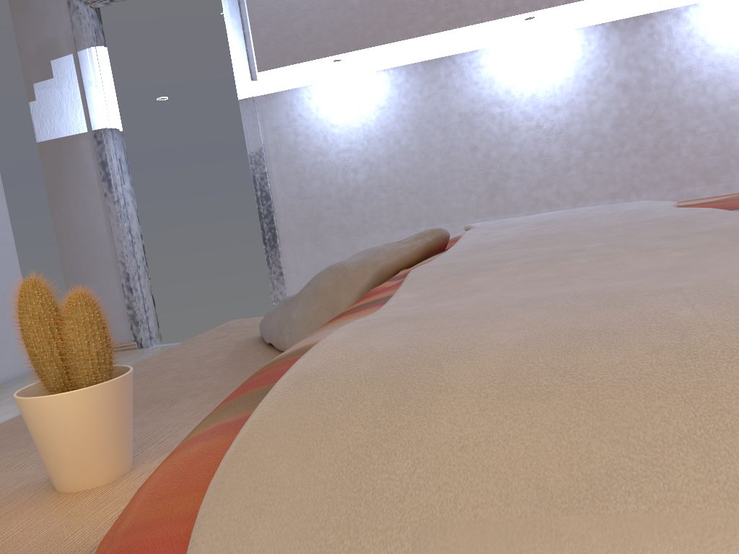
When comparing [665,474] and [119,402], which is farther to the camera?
[119,402]

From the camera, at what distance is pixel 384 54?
3.24 m

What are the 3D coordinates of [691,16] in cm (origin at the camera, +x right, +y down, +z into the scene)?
(147, -119, 293)

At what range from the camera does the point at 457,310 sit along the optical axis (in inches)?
19.6

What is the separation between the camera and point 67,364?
81 cm

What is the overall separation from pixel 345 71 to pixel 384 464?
3231 mm

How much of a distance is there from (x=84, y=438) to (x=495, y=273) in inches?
21.1

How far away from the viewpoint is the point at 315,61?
10.4 feet

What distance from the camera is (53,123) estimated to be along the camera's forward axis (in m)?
3.78

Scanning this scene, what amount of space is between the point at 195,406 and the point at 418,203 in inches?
92.9

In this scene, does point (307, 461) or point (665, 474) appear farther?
point (307, 461)

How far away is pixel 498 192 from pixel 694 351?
2.97m

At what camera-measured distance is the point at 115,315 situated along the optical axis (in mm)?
3856

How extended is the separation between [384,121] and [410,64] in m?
0.31

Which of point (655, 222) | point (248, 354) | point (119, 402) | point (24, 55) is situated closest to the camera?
point (119, 402)

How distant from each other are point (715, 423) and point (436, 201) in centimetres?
306

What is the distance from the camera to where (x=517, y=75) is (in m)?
3.14

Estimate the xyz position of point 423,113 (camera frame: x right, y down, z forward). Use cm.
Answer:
(27, -84, 327)

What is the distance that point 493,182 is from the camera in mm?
3233

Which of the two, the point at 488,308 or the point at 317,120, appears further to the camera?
the point at 317,120

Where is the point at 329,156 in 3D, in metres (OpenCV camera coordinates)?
(-0.21, -0.65, 3.42)

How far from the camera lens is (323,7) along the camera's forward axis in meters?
3.10

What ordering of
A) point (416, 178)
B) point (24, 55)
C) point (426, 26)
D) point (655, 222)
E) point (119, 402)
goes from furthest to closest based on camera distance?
point (24, 55) > point (416, 178) > point (426, 26) > point (655, 222) > point (119, 402)
